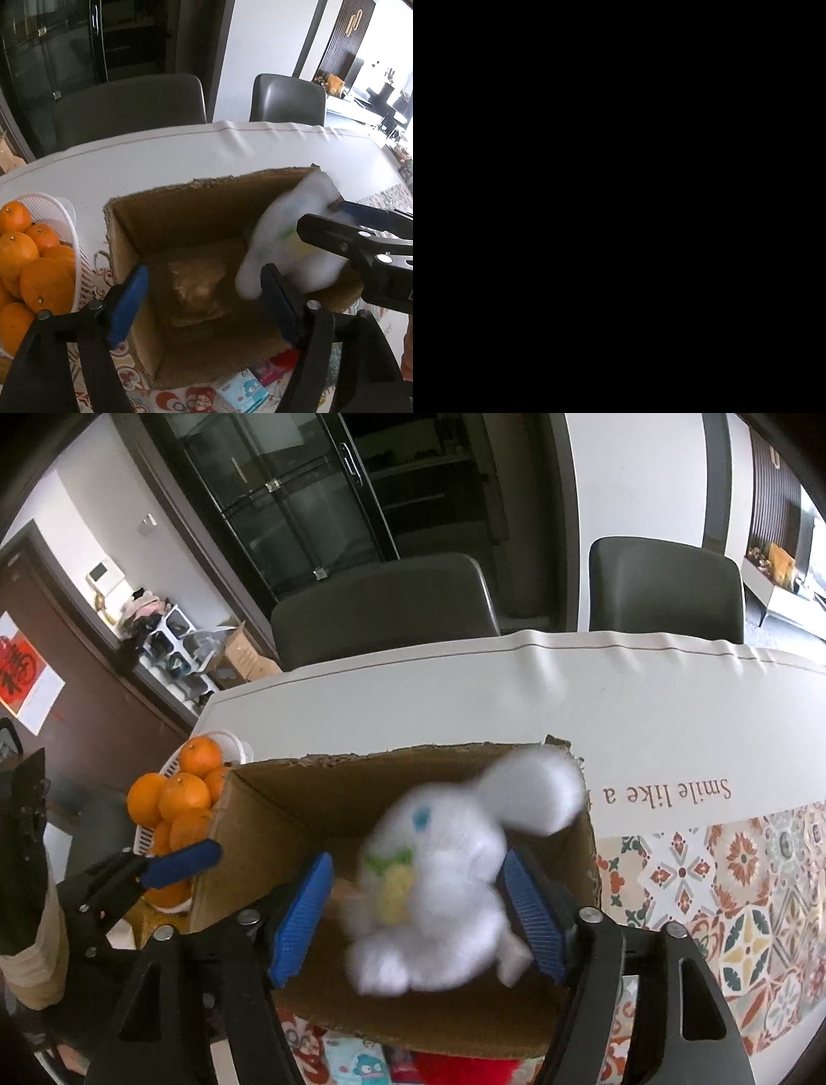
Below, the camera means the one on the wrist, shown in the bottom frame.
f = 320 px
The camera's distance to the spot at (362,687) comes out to 44 centimetres.
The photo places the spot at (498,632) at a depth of 42 centimetres.
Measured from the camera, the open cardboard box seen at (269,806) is 25 centimetres away.
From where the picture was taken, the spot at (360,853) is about 30 centimetres away.
